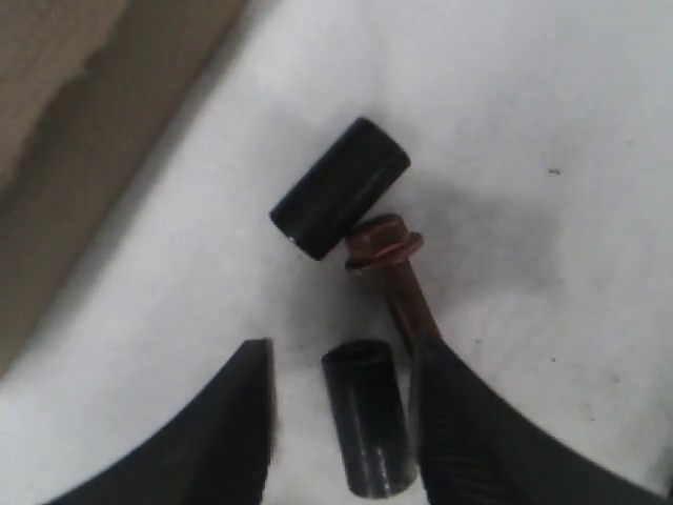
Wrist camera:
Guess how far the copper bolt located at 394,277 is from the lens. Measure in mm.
132 mm

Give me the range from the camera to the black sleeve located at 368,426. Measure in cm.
12.8 cm

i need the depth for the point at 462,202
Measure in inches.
5.4 in

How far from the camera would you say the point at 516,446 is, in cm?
7.4 cm

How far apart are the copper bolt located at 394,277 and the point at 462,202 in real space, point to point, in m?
0.027 m

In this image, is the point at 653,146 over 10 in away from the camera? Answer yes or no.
no

